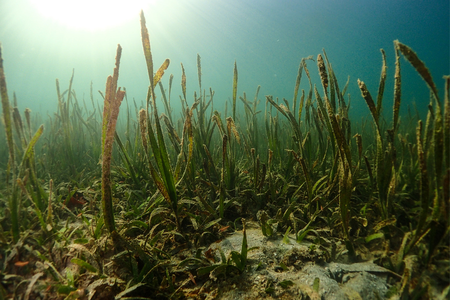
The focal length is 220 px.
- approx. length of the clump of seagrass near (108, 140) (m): 0.470
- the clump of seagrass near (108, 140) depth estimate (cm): 54.5
